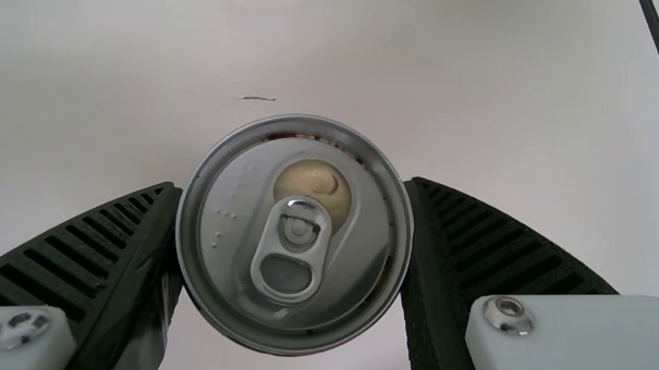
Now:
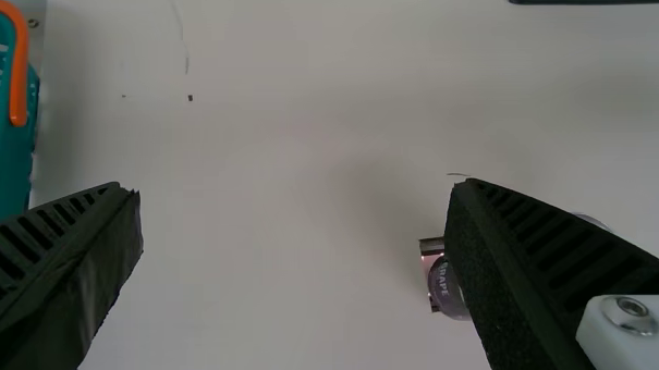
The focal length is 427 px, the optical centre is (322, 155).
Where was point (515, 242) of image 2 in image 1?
on the gripper
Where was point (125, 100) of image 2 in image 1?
out of view
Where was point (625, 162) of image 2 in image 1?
[480, 78]
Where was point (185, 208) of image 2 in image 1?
out of view
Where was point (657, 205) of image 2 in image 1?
[512, 129]
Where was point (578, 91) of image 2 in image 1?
out of view
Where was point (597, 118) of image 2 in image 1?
[451, 23]
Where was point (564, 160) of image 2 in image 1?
[404, 76]
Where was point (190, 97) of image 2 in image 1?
out of view
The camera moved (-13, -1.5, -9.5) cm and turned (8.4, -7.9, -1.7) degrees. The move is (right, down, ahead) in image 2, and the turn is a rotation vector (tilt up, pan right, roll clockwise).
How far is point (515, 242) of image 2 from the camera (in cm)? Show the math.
Match in image 1: it moves with the camera, so can't triangulate
Depth by eye ≈ 8.9 cm
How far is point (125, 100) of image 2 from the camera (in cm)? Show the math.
Match in image 1: out of view, so can't triangulate
Depth by eye ≈ 37.5 cm
